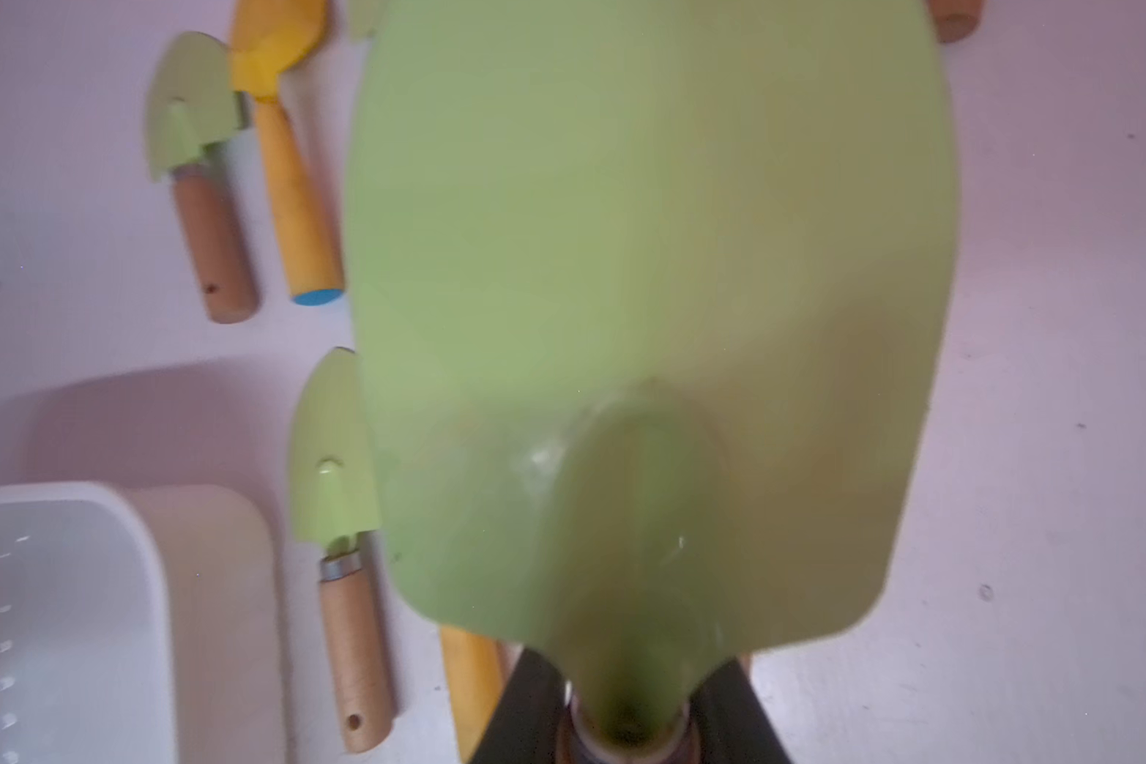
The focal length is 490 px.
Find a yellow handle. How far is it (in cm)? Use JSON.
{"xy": [298, 217], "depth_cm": 26.1}
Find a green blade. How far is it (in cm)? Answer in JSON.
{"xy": [327, 452], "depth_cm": 26.2}
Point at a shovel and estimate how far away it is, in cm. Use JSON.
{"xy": [190, 104], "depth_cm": 29.7}
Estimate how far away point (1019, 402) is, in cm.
20.3
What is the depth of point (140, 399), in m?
0.311
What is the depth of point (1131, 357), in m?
0.196
